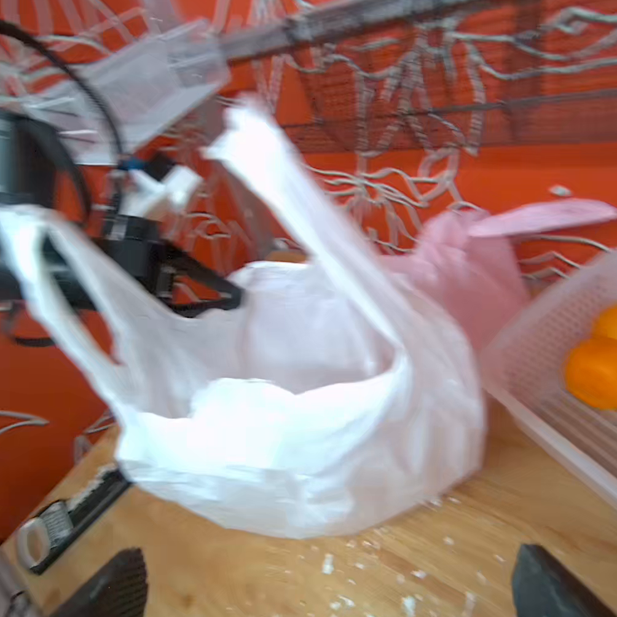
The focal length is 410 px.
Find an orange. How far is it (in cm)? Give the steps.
Pixel: (604, 375)
Edge pixels: (603, 337), (603, 408)
Apparent size = 408 - 337 = 71 px
Real size ~ 7.5 cm
Depth = focal length * real size / apparent size = 410 * 7.5 / 71 = 43.3 cm
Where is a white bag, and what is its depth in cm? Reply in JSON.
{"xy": [297, 408], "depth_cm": 24.6}
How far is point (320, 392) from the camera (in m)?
0.245
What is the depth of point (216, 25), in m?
0.676
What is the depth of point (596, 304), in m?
0.507
